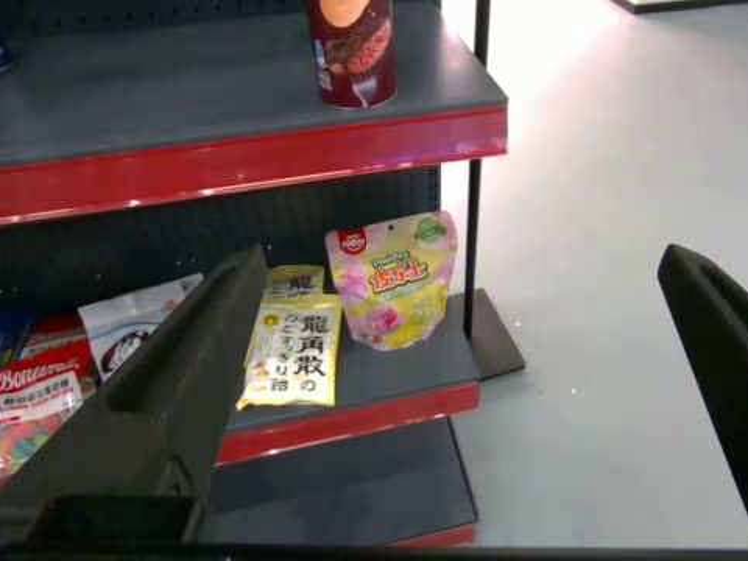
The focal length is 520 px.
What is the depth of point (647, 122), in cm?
243.0
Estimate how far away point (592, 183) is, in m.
2.10
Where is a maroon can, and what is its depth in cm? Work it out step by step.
Pixel: (351, 24)
Edges: (315, 54), (392, 51)
Span in pixels = sqrt((392 - 315)^2 + (54 - 51)^2) = 77 px
Real span: about 6.0 cm
Distance from the camera = focal length * real span / span in pixels = 520 * 6.0 / 77 = 40.5 cm
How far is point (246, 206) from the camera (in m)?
0.82
